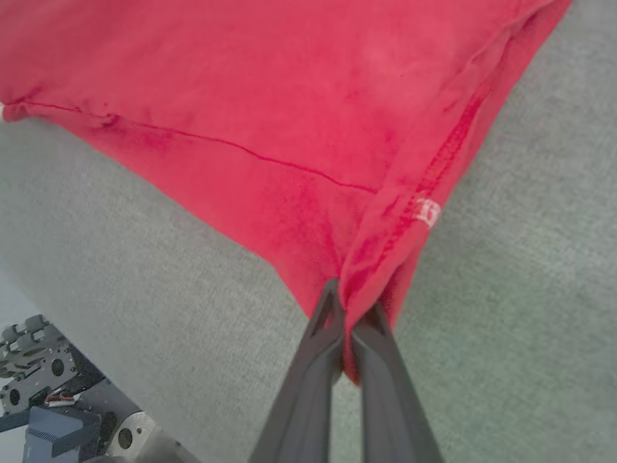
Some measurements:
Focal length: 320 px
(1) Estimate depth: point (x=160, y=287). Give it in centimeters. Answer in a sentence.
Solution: I'd estimate 18.8 cm.
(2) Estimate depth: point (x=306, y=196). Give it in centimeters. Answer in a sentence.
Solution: I'd estimate 14.8 cm.
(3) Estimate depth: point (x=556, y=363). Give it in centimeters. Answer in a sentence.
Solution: I'd estimate 11.7 cm.
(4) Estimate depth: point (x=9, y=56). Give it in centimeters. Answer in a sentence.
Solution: I'd estimate 21.6 cm.
